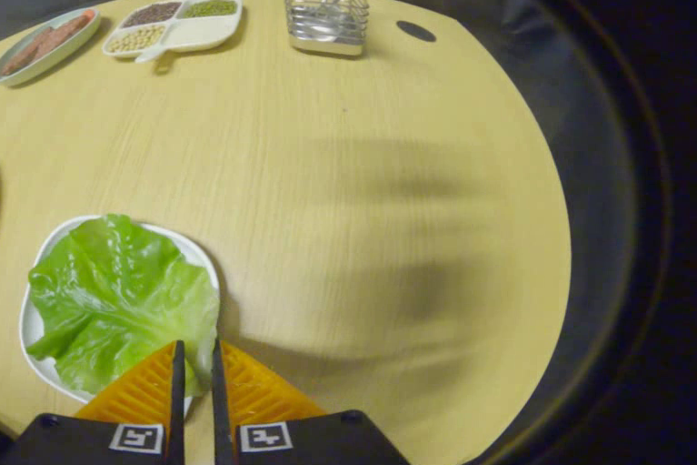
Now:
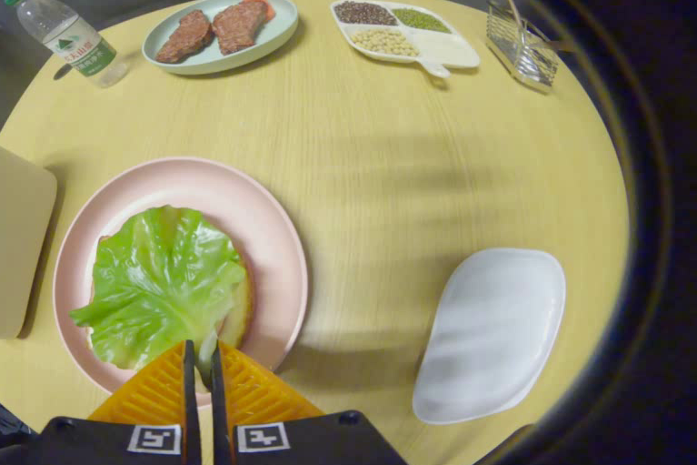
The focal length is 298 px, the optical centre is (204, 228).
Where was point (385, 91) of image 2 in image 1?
[106, 88]
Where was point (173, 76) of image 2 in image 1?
[5, 87]
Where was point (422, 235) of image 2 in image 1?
[56, 206]
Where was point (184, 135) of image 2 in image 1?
out of view
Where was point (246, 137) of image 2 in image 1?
[5, 135]
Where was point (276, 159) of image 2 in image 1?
[9, 151]
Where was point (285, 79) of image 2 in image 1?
[51, 87]
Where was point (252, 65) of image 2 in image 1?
[43, 76]
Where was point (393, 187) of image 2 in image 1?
[56, 168]
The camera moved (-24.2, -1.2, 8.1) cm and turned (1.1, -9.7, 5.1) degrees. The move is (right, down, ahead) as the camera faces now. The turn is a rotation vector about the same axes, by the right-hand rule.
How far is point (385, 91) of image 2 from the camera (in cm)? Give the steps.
In image 1: (106, 88)
Lens distortion: too large to triangulate
Estimated depth ≈ 21.4 cm
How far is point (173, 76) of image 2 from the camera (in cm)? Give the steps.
In image 1: (5, 87)
Lens distortion: too large to triangulate
Estimated depth ≈ 32.7 cm
